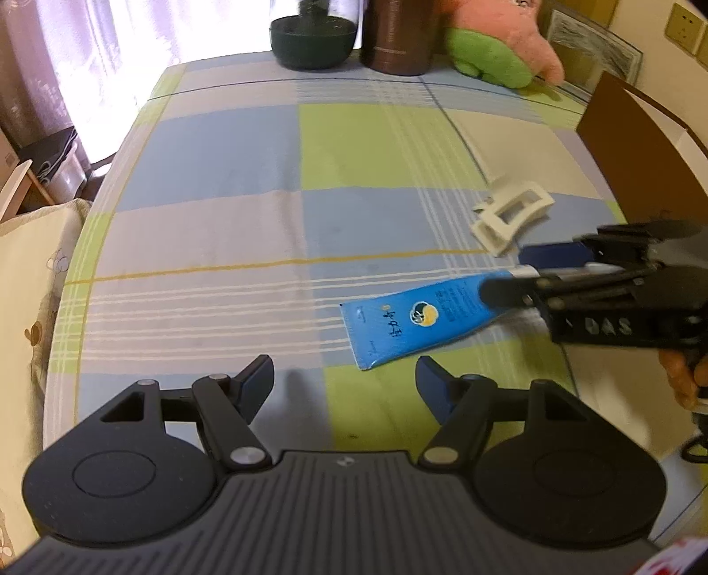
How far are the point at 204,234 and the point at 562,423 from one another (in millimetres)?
250

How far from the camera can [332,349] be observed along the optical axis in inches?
7.86

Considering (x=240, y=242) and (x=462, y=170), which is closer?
(x=240, y=242)

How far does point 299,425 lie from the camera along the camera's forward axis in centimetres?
17.5

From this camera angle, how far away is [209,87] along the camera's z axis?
361 mm

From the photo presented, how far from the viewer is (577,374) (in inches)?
7.70

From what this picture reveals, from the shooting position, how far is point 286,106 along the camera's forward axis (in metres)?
0.336

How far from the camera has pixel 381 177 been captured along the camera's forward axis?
28.2 centimetres

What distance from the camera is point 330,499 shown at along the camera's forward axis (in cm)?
4.9

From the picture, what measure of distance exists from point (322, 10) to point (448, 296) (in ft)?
1.330

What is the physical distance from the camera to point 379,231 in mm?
250

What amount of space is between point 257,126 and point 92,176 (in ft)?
5.434

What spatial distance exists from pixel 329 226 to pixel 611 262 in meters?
0.204

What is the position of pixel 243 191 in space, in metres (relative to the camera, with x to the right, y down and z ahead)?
(-0.086, -0.076, 0.264)

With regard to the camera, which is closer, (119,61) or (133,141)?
(133,141)

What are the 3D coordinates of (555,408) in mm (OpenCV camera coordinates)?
(60, 36, 75)

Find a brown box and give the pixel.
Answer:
[641,163]

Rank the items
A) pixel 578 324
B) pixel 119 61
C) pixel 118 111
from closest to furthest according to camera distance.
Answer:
pixel 578 324 → pixel 119 61 → pixel 118 111
